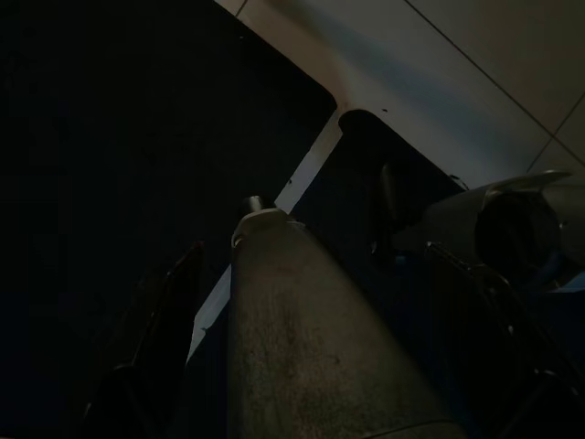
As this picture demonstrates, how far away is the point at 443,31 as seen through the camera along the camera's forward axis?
56.3 centimetres

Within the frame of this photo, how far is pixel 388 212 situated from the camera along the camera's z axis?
22.41 inches

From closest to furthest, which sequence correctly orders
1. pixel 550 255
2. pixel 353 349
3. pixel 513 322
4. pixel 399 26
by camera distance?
pixel 513 322, pixel 353 349, pixel 550 255, pixel 399 26

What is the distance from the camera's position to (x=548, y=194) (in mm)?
264

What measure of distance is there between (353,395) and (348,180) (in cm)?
49.9

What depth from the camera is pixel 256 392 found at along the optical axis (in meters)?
0.096

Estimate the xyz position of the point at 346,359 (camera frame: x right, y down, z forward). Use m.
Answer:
(0.013, 0.037, 0.099)

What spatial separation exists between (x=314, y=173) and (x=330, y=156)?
0.035 metres

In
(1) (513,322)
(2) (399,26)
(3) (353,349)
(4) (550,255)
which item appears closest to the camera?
(1) (513,322)

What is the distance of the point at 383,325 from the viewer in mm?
116

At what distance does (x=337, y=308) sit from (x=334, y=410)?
3.6 centimetres

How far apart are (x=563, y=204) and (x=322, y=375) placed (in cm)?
24.3

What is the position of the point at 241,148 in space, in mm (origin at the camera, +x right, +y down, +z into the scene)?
(-80, -102, 523)

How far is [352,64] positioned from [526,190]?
35.6 centimetres

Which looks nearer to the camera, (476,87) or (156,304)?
(156,304)

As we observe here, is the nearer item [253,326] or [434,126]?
[253,326]

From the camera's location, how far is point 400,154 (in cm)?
58.2

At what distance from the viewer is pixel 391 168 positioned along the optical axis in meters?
0.582

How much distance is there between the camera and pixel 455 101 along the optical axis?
1.912 feet

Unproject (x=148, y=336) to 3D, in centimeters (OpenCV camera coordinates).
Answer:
(-2.9, 2.2, 7.1)

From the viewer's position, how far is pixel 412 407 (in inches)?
3.34

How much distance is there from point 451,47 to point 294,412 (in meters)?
0.625

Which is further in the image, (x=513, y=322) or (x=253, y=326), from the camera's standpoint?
(x=253, y=326)
